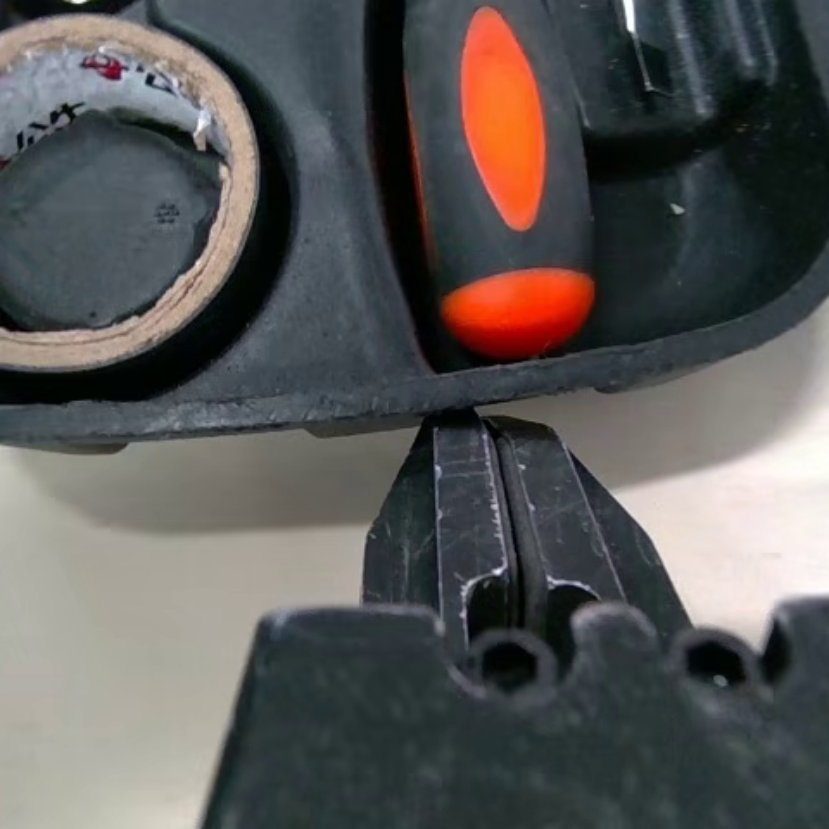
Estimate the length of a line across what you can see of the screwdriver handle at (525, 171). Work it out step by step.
Physical size: about 2.5 cm
Edges: (418, 186), (584, 164)
Size in the image = sqrt((584 - 418)^2 + (186 - 164)^2) = 167 px
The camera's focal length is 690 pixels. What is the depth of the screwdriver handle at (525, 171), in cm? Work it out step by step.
Depth = focal length * physical size / size in the image = 690 * 2.5 / 167 = 10.3 cm
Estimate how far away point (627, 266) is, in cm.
12.5
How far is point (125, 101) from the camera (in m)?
0.111
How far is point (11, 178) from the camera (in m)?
0.110
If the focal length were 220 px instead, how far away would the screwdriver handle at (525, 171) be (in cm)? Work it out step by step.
Depth = focal length * physical size / size in the image = 220 * 2.5 / 167 = 3.3 cm
